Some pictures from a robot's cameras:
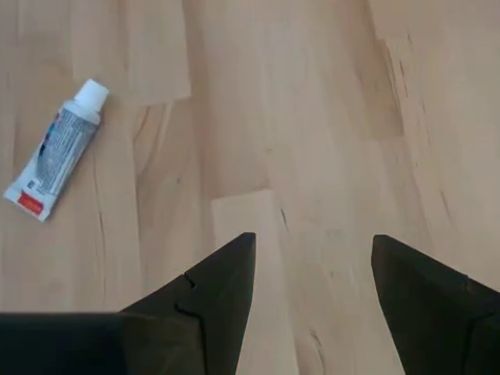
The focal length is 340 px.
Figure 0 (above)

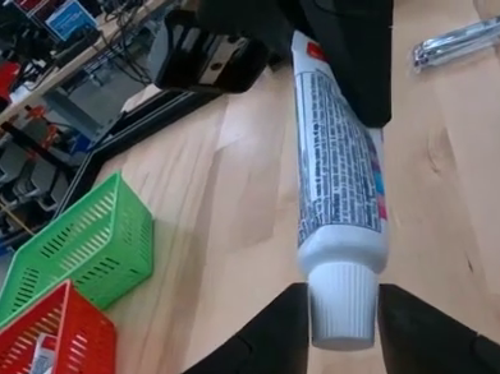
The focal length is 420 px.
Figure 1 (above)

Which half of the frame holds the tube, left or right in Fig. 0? left
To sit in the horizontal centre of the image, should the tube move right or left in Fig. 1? left
